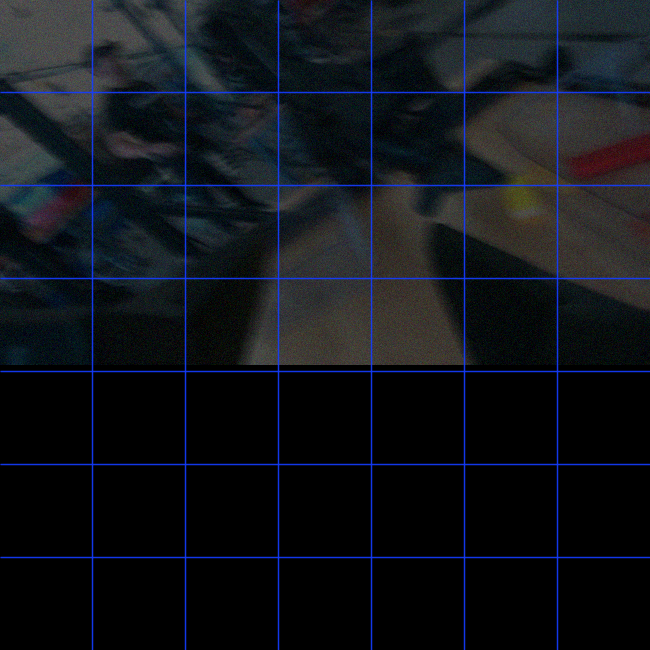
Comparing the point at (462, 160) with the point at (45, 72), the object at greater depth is the point at (45, 72).
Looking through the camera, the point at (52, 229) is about 316.6 centimetres away.
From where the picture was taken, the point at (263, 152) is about 193.5 centimetres away.
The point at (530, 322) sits 6.4 centimetres from the camera.
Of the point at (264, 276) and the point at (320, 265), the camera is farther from the point at (320, 265).
